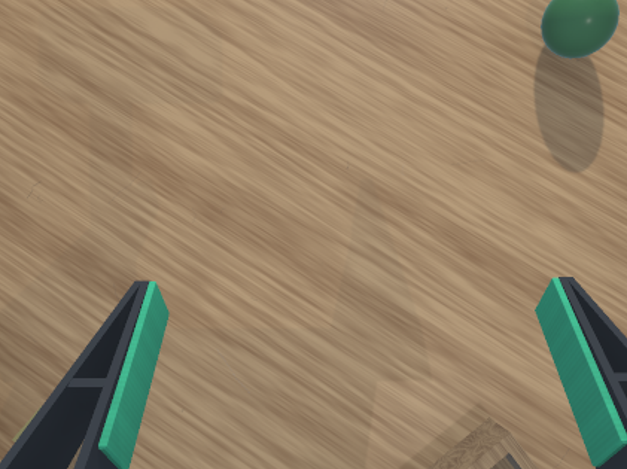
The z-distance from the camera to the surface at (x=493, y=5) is 29.4 cm.
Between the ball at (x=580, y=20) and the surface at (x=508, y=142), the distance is 7.2 cm.
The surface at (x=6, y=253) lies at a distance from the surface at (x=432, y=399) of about 25.6 cm.
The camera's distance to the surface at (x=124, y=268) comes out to 27.8 cm.
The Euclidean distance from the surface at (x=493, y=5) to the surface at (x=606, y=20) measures 6.8 cm.
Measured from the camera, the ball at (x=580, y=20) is 25.2 cm away.
